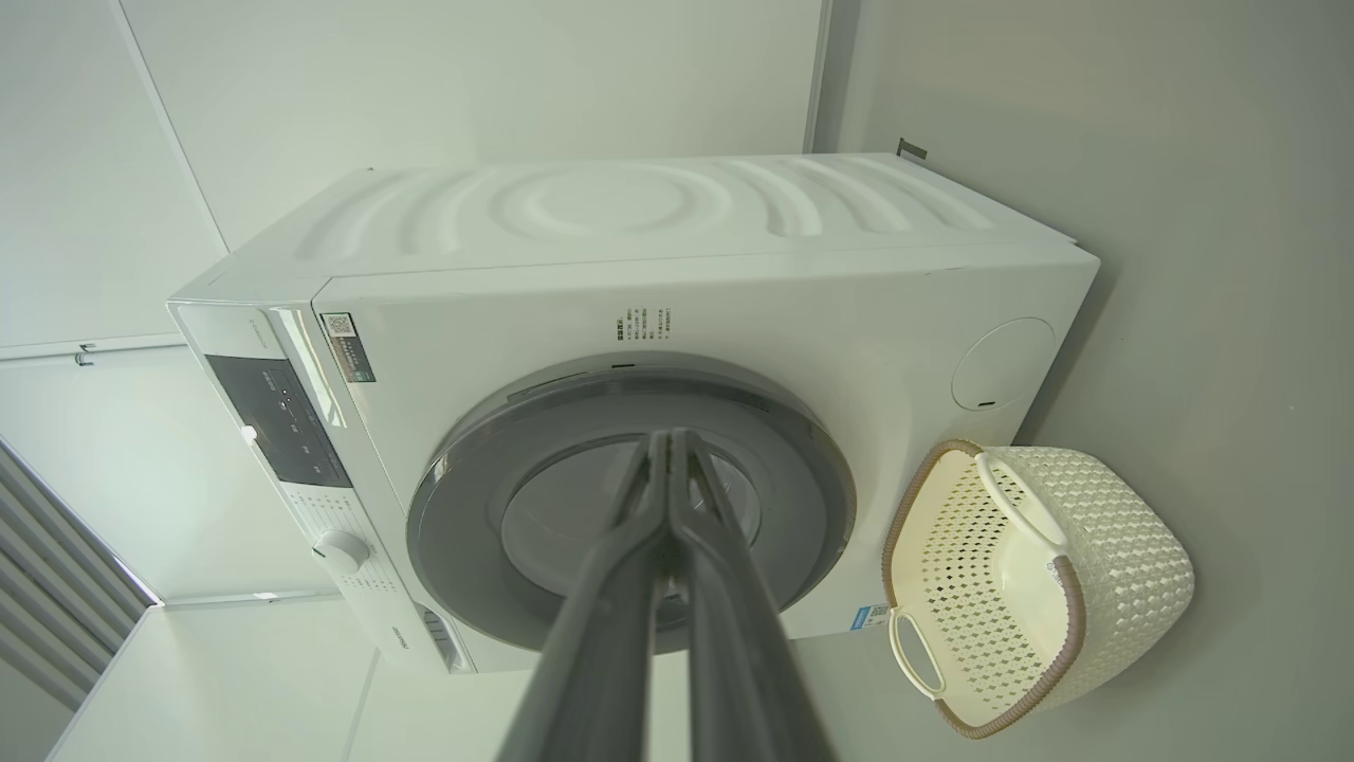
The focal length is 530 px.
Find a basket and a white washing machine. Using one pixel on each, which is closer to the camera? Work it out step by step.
Basket: at (1050, 628), depth ~ 57.4 cm
White washing machine: at (477, 321), depth ~ 41.2 cm
Comparison: 41.2 < 57.4
Closer to the camera: white washing machine
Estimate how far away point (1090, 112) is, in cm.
50.0
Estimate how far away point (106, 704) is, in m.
1.173
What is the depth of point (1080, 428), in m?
0.528
